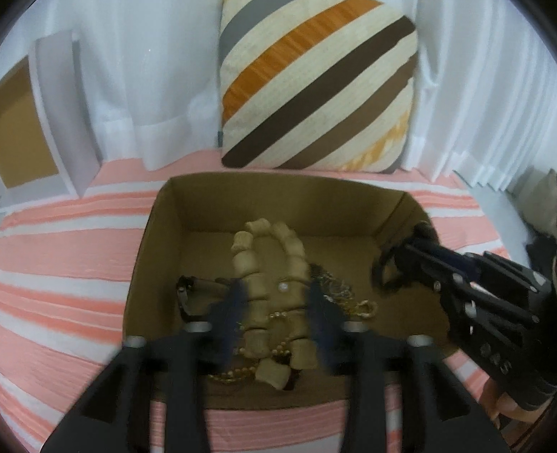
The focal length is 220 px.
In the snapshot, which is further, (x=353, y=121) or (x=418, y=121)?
(x=418, y=121)

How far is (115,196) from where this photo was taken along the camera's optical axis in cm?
29.8

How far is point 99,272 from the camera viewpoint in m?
0.212

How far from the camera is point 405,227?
0.827 ft

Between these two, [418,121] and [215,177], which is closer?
[215,177]

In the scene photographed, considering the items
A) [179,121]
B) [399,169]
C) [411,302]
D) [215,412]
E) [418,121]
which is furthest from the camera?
[399,169]

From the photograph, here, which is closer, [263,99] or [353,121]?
[263,99]

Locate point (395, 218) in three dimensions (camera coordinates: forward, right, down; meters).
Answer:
(0.268, 0.157, -0.011)

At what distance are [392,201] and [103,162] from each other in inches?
21.37

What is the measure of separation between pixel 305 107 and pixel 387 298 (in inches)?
11.64

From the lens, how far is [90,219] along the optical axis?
26.0 centimetres

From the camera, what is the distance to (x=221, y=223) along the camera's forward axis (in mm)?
259

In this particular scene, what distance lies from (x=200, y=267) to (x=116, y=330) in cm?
12.9

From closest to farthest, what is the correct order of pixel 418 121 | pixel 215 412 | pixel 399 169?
pixel 215 412 < pixel 418 121 < pixel 399 169

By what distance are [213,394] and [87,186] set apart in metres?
0.413

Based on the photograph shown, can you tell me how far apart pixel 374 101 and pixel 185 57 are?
1.054ft

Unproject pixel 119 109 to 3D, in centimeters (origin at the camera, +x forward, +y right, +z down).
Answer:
(29.1, -29.8, -22.2)

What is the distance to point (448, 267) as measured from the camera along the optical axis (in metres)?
0.095

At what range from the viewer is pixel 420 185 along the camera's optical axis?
0.446 metres

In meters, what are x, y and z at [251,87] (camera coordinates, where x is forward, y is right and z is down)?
(0.281, -0.039, -0.207)

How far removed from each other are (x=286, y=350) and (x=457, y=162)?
0.721 meters

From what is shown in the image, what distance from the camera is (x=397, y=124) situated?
1.155 feet

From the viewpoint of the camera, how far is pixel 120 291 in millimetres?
205
